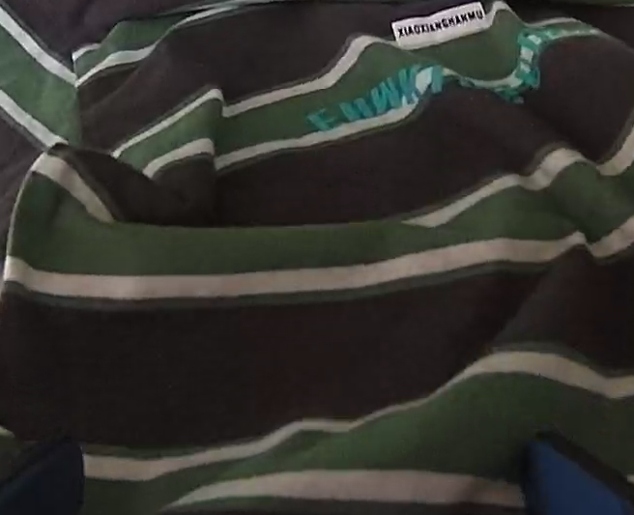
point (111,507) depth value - 15.9 cm
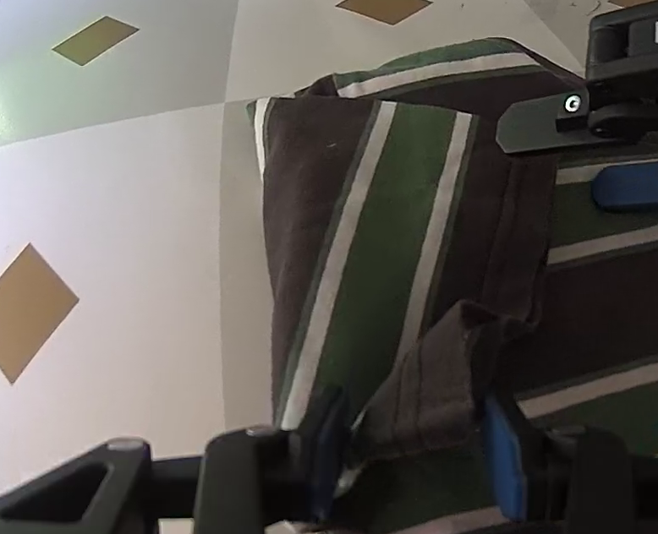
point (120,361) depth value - 21.5 cm
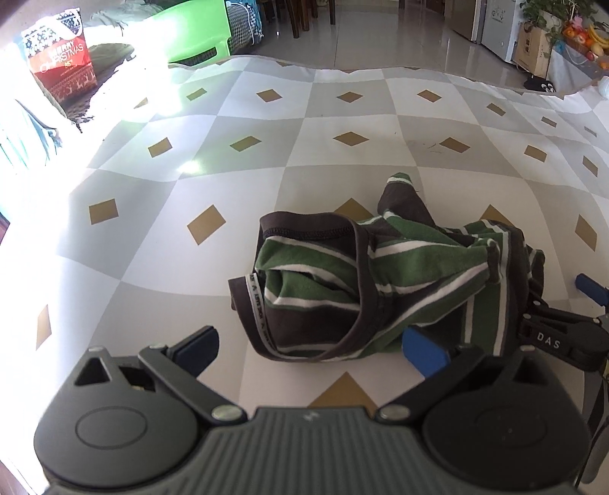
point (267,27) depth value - 183.5 cm
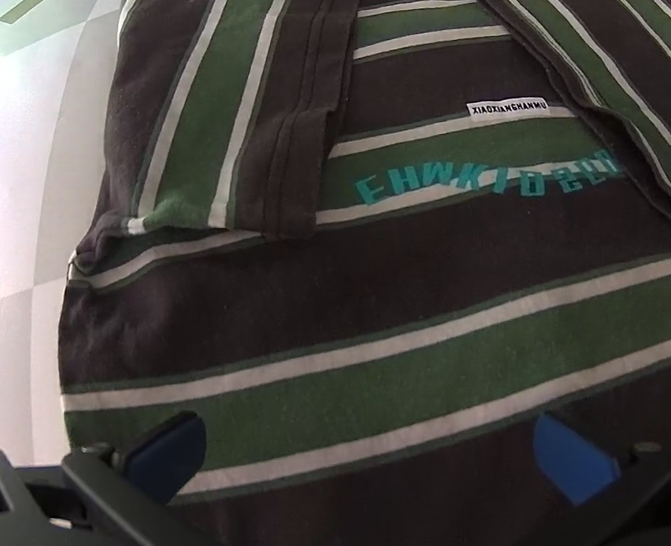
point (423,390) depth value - 16.1 cm
